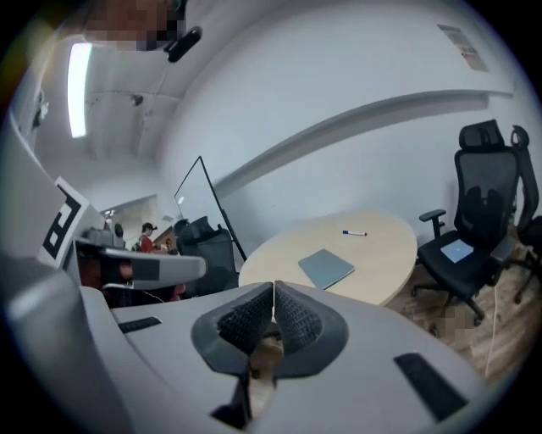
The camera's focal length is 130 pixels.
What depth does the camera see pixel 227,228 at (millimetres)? About 1181 millimetres
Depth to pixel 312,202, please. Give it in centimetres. About 119.2 centimetres
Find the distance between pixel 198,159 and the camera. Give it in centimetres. About 110.9 centimetres
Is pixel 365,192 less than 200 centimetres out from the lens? Yes
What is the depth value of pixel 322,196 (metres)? About 1.133 metres
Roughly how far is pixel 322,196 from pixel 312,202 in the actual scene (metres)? About 0.112 metres
